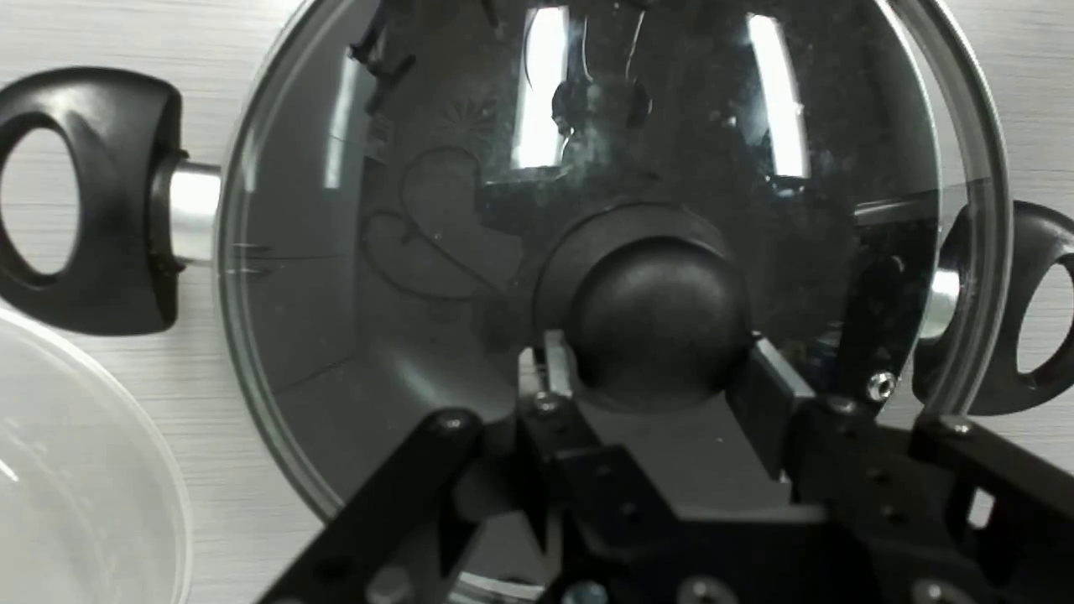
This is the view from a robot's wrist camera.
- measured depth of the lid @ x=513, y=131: 0.19 metres
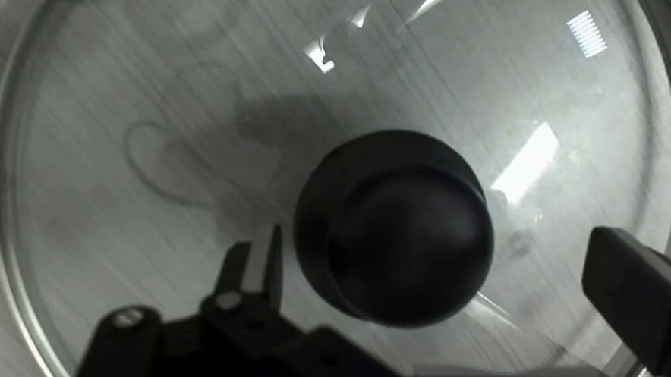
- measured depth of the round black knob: 0.15 metres
